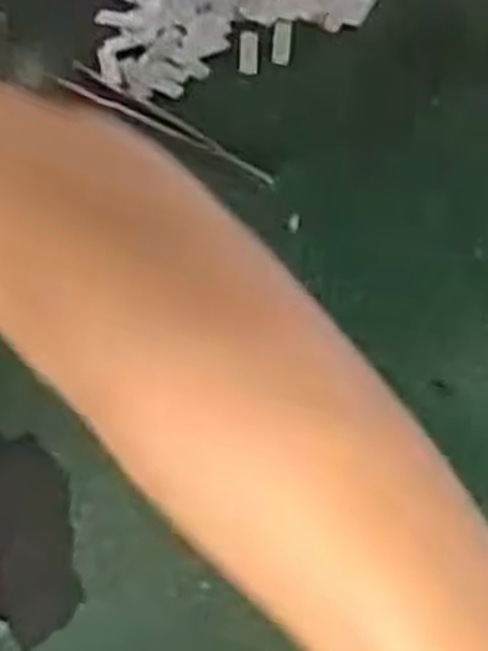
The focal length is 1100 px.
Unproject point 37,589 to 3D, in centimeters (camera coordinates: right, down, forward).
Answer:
(-7.2, 9.2, 40.0)

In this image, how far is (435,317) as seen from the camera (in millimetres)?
449

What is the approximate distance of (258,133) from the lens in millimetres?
497

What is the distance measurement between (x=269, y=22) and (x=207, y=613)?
280 millimetres

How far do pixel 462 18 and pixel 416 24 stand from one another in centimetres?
2.3

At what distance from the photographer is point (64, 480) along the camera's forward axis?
16.49 inches

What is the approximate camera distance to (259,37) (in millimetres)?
517

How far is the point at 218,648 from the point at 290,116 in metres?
0.239

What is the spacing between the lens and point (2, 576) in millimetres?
401

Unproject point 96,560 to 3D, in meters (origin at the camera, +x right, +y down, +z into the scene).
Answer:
(-0.052, 0.083, 0.401)

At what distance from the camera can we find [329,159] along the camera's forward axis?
19.36 inches

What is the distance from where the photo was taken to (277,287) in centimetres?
28.5

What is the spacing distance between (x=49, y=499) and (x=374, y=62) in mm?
251

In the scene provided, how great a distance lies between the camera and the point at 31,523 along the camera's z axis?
413 mm

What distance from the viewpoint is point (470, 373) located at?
43.6 cm

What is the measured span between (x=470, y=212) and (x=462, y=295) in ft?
0.145

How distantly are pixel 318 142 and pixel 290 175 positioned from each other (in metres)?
0.022

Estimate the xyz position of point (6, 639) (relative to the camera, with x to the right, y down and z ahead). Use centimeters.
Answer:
(-8.0, 10.6, 38.8)
